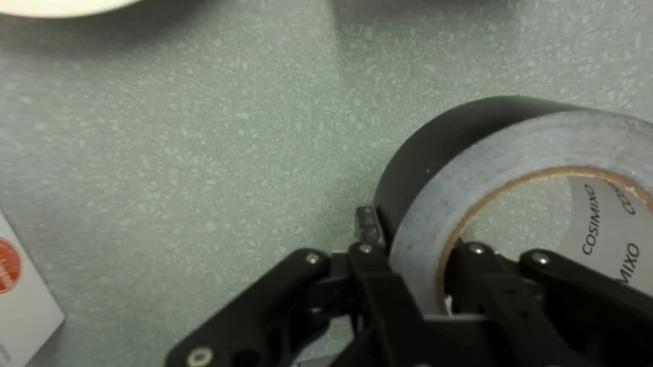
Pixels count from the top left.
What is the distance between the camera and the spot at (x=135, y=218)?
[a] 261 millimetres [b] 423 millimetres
[a] 261 millimetres
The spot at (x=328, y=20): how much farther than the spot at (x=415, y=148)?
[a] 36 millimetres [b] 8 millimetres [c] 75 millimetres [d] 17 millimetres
[c] 75 millimetres
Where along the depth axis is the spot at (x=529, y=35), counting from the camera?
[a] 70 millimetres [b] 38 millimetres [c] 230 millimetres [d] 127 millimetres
[c] 230 millimetres
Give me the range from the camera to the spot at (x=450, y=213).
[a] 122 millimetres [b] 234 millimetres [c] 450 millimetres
[a] 122 millimetres
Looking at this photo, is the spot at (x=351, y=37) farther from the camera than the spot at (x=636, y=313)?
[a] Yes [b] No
[a] Yes
